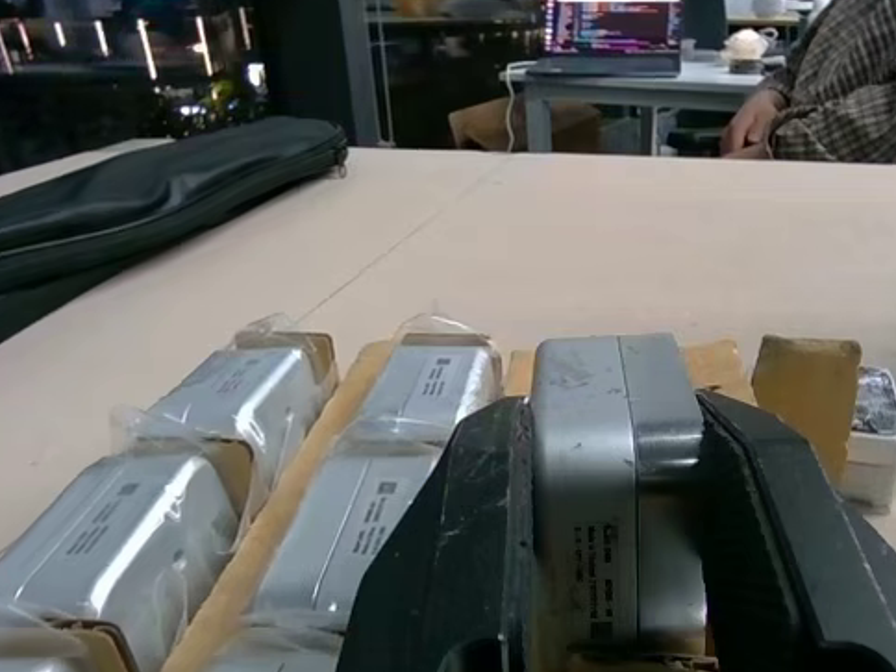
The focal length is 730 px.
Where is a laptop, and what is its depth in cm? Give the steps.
Position in the image: (613, 13)
Endpoints: (546, 17), (683, 19)
Size in the image = √((683 - 546)² + (19 - 17)²) = 137 px
Actual size ≈ 28.6 cm
Distance from the camera = focal length · actual size / size in the image = 730 · 28.6 / 137 = 152.4 cm
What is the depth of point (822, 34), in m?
0.95
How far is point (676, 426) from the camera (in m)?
0.09
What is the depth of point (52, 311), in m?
0.33
